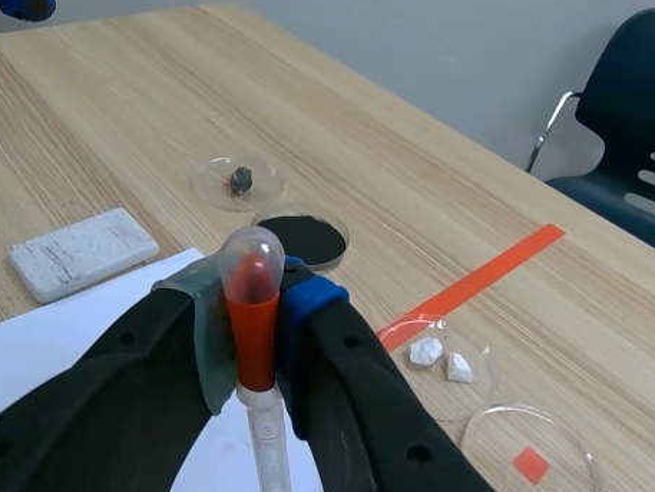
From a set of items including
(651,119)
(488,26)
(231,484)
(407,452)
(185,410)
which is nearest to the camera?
(407,452)

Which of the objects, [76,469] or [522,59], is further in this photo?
[522,59]

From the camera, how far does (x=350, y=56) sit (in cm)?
132.7

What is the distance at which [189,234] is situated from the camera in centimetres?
49.5

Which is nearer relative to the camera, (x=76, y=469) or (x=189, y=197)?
(x=76, y=469)

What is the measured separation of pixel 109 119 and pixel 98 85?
0.270 feet

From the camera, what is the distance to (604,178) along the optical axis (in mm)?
1220

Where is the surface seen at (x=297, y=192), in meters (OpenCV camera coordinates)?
(-0.031, -0.053, 0.565)

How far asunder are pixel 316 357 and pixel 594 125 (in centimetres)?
120.8

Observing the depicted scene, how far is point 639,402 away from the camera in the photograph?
1.405 feet

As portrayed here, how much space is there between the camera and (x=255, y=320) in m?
0.106

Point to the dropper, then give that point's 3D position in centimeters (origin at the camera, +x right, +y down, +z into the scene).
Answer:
(250, 266), at (-1.4, 0.4, 9.9)

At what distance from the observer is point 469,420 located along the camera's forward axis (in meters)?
0.391

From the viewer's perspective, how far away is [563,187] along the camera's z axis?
1.210 metres

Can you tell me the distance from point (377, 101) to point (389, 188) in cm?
19.6

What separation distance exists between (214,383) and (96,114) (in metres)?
0.591

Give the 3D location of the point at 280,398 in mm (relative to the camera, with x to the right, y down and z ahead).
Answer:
(-10, 33, 120)

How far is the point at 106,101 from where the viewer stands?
64.8 centimetres
